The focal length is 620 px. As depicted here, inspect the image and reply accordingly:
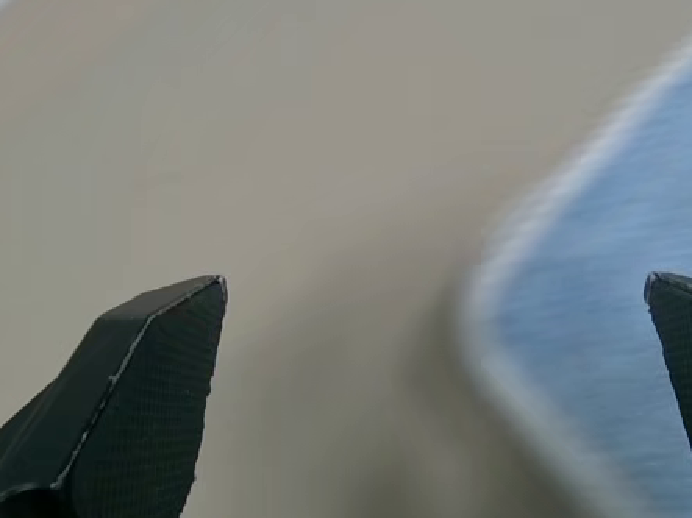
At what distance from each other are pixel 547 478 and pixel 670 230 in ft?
0.222

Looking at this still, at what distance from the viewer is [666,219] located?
0.148 metres

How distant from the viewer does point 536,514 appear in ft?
0.411

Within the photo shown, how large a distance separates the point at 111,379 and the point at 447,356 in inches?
3.92

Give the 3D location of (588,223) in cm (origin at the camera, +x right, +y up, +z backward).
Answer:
(6.2, 0.9, -15.4)

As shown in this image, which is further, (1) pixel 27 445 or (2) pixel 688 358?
(2) pixel 688 358

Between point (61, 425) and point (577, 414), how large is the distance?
0.105 m

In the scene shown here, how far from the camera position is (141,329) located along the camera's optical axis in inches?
2.91

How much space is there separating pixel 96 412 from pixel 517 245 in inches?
4.74

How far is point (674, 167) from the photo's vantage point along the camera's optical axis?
0.498 ft

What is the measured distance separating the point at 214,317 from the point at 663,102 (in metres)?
0.136

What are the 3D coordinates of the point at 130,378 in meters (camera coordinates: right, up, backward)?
(-0.024, -0.013, -0.070)

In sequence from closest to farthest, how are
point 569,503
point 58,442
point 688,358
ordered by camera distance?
1. point 58,442
2. point 688,358
3. point 569,503

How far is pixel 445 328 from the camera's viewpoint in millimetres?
156

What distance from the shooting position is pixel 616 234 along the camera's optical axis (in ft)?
0.493

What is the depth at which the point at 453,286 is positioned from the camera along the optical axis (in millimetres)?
162

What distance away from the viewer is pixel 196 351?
0.303ft

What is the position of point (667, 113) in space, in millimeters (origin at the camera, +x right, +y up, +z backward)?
(88, 40, -161)

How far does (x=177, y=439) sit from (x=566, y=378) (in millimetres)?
89

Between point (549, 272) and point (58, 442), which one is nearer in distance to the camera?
point (58, 442)

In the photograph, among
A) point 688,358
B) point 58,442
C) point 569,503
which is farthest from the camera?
point 569,503

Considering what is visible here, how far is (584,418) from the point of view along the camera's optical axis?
12.9 cm

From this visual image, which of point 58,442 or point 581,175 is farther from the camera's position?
point 581,175
